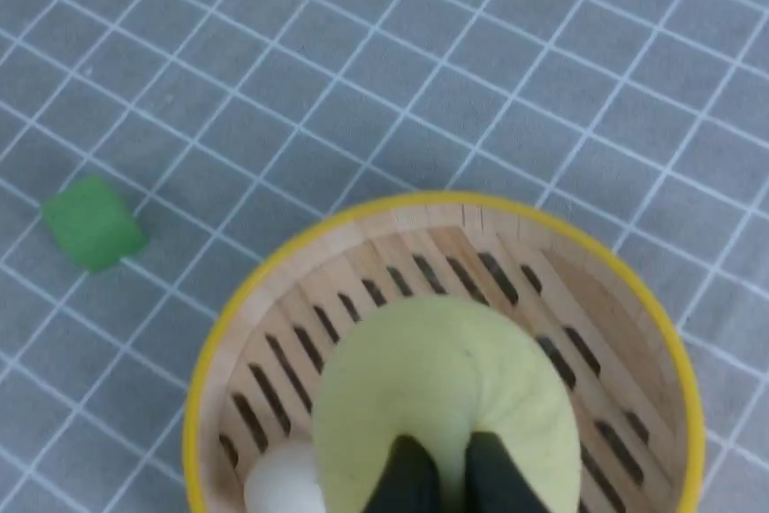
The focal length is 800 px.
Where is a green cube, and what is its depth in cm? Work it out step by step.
Position in the image: (87, 217)
Opposite edges: (68, 187), (115, 262)
Size in pixels = √((115 - 68)² + (262 - 187)²) = 89 px
Real size ≈ 4.8 cm
Depth = focal length · real size / size in pixels = 800 · 4.8 / 89 = 43.1 cm
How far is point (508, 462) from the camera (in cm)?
10.4
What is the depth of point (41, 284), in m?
0.472
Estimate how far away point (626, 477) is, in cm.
36.2
